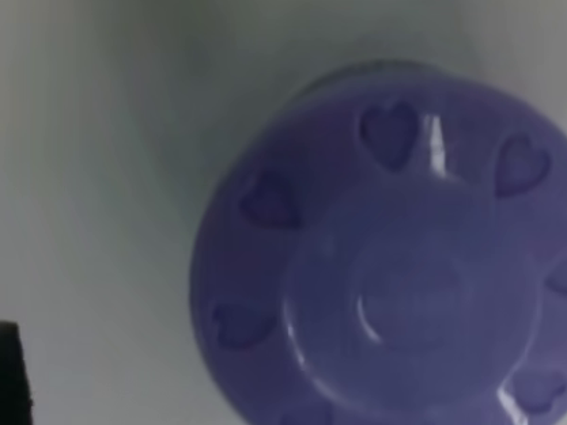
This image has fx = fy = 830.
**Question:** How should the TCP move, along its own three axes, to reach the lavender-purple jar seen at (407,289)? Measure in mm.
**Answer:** Right: 6 millimeters, then up: 6 millimeters, then forward: 16 millimeters.

